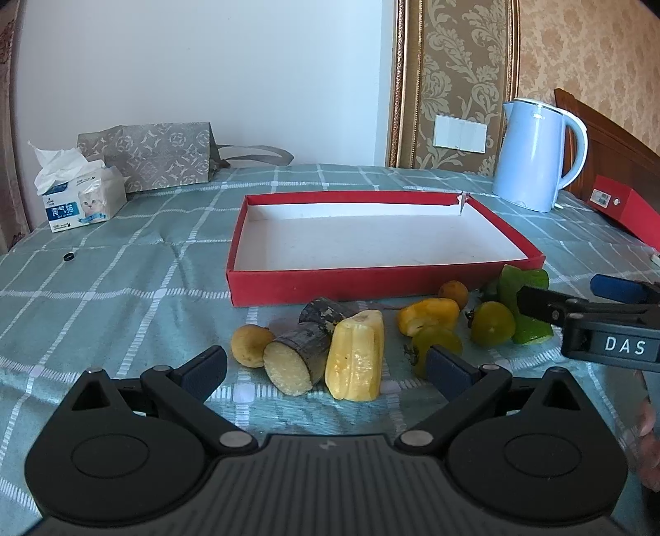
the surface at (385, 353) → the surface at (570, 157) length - 104.0 cm
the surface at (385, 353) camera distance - 21.0 cm
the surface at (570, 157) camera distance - 73.7 cm
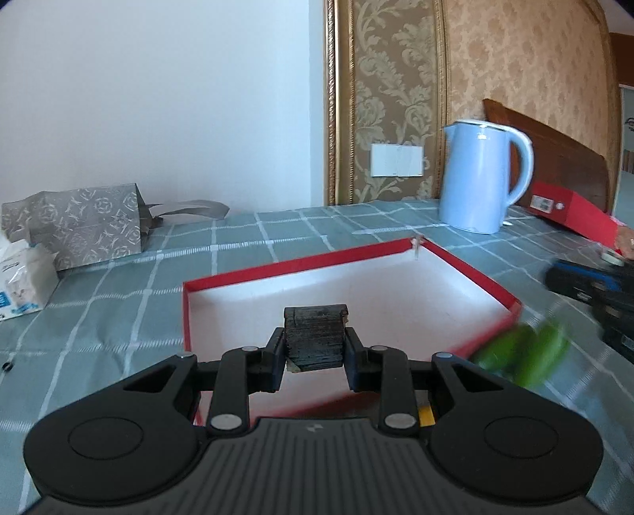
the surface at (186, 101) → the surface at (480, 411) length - 79.1 cm
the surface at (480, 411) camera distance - 5.6 cm
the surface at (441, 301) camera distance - 32.2 cm
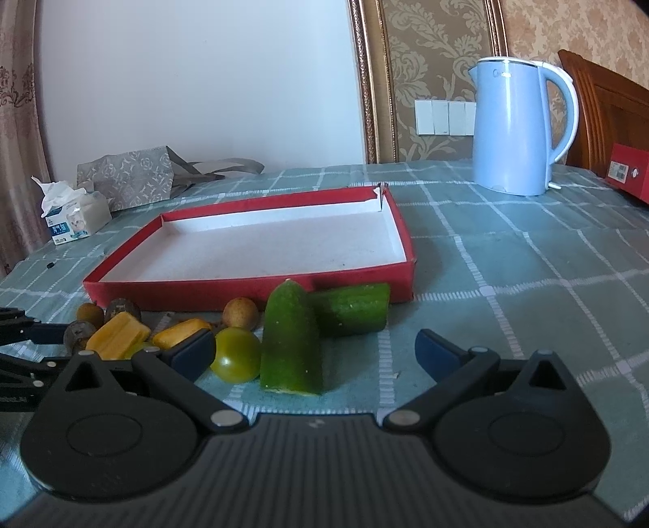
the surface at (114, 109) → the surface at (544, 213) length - 119.5 cm
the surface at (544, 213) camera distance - 34.1 cm
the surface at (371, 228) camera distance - 34.2 cm
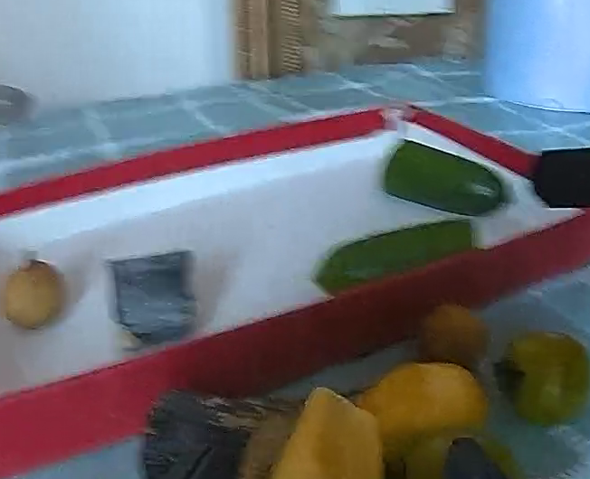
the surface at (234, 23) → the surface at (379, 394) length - 64.6 cm
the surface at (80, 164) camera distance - 48.7 cm
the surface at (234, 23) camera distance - 77.3 cm
